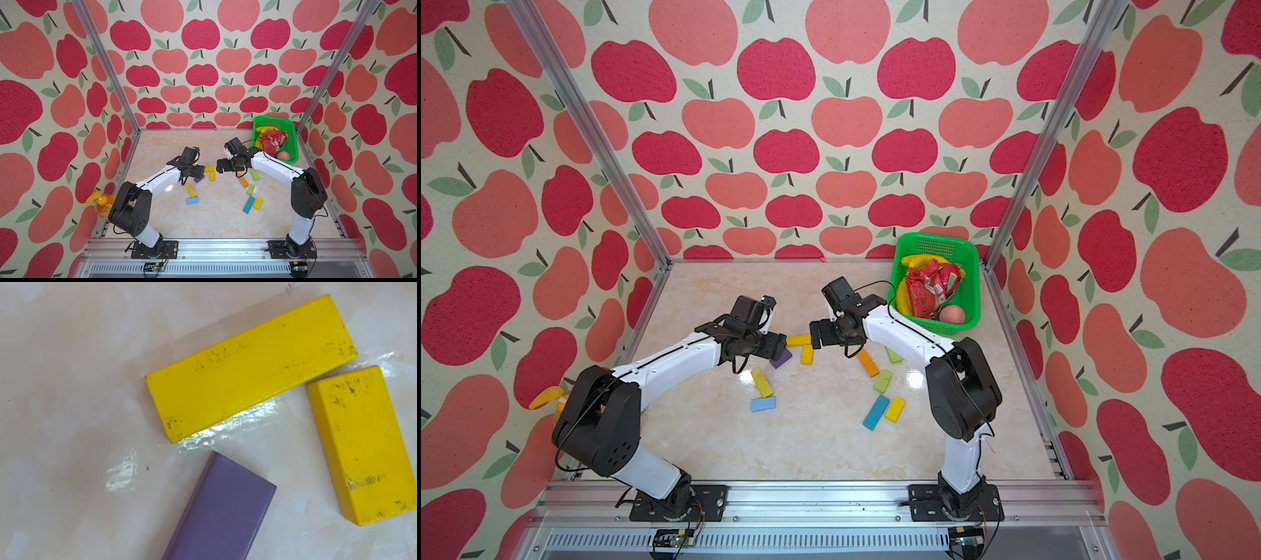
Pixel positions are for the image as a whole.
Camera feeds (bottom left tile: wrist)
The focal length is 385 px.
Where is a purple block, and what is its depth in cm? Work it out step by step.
Position in the image: (211, 540)
Edges: (177, 525), (247, 557)
Size in the image = √((247 − 177)² + (557 − 525)²) = 77 px
True size ≈ 3.1 cm
Depth = focal length × true size / size in the image = 385 × 3.1 / 77 = 15.5 cm
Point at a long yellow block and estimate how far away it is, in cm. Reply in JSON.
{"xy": [251, 367], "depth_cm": 16.6}
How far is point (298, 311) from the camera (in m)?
0.17
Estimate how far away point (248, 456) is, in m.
0.18
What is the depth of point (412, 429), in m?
0.18
